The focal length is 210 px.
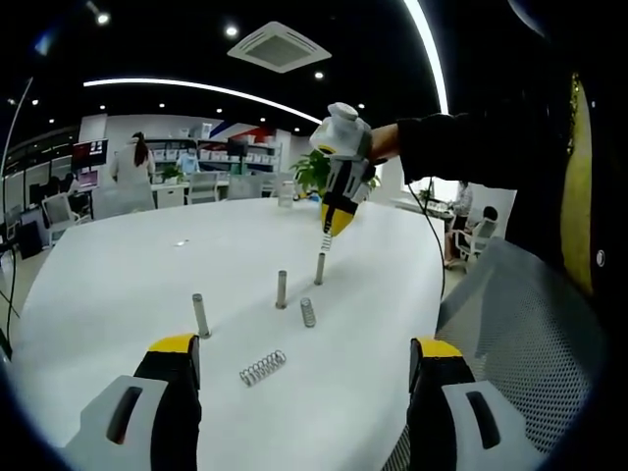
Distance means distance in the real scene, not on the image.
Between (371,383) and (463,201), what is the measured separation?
3.606 meters

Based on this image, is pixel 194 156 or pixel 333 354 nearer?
pixel 333 354

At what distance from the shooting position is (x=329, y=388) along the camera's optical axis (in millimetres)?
171

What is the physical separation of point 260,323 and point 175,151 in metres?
5.844

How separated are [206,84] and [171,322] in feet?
14.182

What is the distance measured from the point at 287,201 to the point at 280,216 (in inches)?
8.95

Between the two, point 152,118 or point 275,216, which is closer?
point 275,216

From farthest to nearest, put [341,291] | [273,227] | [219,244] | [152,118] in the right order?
[152,118], [273,227], [219,244], [341,291]

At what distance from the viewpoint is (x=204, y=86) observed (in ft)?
8.959

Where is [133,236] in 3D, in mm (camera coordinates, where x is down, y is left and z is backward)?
(-19, 550, -480)

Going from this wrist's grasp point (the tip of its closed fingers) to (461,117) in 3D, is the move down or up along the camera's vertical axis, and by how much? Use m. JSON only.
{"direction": "up", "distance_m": 0.263}

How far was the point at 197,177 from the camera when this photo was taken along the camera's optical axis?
2734mm

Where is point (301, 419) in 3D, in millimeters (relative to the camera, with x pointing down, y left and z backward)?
(155, 6, -133)

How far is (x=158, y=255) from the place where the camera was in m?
0.397

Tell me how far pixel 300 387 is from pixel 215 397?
8.5 centimetres

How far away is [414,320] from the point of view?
11.17 inches

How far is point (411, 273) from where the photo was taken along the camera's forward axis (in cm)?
46.0

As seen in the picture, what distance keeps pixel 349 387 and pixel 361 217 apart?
39.52 inches

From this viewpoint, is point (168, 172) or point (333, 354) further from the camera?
point (168, 172)

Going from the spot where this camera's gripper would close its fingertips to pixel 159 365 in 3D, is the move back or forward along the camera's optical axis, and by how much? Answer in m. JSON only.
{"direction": "back", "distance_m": 0.057}

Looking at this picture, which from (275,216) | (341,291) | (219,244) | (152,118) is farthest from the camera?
(152,118)

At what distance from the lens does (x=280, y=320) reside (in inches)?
10.60

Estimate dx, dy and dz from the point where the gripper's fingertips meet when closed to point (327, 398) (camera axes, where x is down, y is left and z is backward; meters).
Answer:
(0.091, -0.014, -0.042)

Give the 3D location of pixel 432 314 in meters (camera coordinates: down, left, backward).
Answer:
(0.124, -0.213, -0.298)

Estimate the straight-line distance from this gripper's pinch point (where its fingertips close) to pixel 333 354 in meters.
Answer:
0.127

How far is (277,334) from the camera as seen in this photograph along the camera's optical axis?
0.242m

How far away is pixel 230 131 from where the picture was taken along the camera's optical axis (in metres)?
5.544
